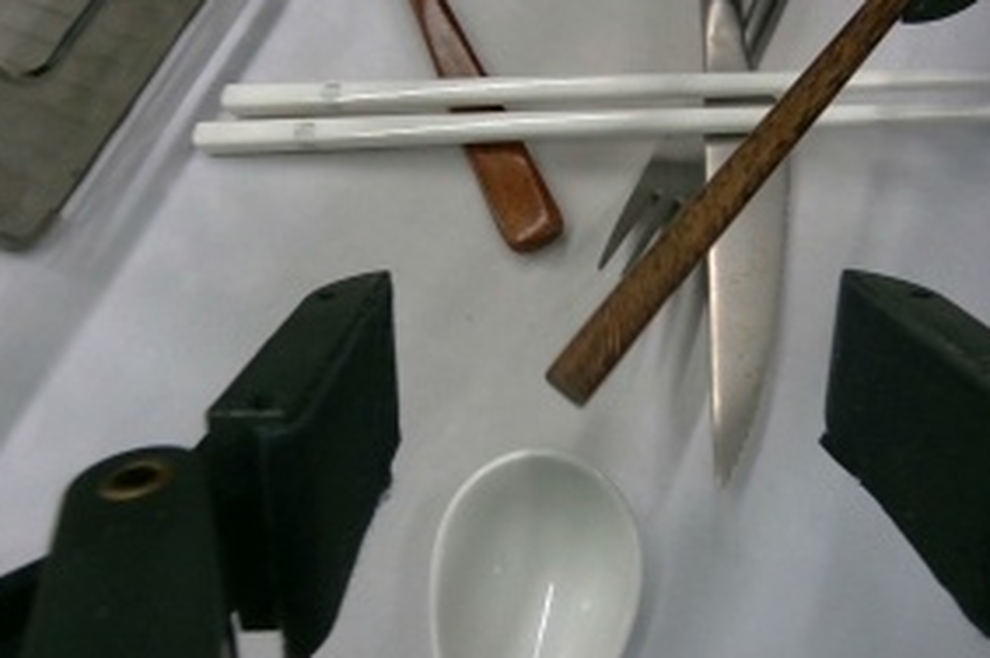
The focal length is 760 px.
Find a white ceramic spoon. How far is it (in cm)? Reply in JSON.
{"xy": [543, 568], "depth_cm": 15.7}
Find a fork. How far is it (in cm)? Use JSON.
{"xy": [652, 208], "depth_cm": 19.7}
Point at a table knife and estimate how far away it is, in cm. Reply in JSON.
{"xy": [746, 271], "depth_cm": 17.5}
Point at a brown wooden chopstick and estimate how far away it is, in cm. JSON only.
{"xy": [722, 194], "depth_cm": 11.1}
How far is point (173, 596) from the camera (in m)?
0.051
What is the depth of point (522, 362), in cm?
18.5
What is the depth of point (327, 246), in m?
0.199
